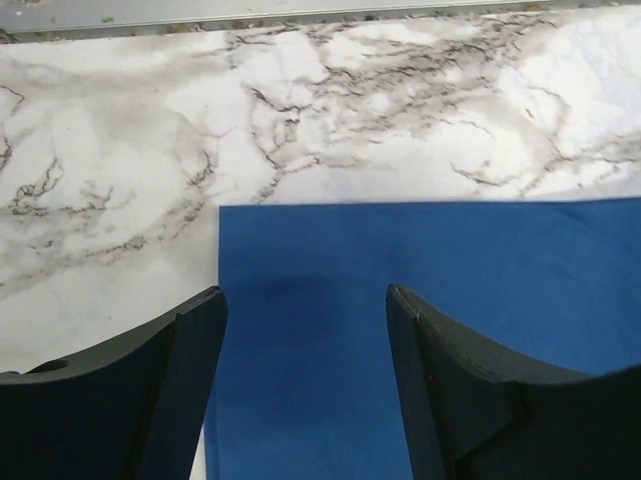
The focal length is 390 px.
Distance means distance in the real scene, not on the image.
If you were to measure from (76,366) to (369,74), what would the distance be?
0.19m

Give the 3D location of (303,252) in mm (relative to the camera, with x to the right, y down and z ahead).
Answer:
(-10, 4, 199)

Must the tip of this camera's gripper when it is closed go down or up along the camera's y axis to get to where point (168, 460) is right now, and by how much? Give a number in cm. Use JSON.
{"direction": "down", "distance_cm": 3.3}

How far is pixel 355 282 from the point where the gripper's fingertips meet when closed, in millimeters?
55

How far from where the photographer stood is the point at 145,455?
80 millimetres

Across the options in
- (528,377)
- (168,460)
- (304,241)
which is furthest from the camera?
(304,241)

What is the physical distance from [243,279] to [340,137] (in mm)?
88

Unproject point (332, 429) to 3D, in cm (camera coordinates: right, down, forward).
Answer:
(0.4, 9.4, 19.9)

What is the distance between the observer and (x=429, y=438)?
0.09m

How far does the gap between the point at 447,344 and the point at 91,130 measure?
8.01 inches

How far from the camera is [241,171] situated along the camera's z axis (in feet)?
0.66

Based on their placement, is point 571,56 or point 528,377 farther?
point 571,56

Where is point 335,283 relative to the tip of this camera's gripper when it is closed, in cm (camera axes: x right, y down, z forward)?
(1.3, 0.1, 5.0)

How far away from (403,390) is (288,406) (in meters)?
0.10

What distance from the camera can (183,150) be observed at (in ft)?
0.66

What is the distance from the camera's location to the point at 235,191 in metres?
0.20

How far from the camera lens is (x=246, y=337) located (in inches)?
7.79

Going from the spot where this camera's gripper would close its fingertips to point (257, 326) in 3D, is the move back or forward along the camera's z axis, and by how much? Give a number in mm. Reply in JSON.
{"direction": "forward", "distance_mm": 49}

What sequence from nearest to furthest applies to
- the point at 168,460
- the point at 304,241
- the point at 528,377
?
the point at 528,377, the point at 168,460, the point at 304,241

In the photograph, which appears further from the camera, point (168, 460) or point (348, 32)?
point (348, 32)

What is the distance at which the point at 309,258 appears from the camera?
19.9cm

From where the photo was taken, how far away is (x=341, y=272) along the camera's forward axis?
0.652 feet

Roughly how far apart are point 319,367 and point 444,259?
0.274ft

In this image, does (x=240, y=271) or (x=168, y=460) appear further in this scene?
(x=240, y=271)

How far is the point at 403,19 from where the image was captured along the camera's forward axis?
0.670 ft

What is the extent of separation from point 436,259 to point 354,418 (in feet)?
0.30

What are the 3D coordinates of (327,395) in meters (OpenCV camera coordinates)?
(0.001, 0.076, 0.199)
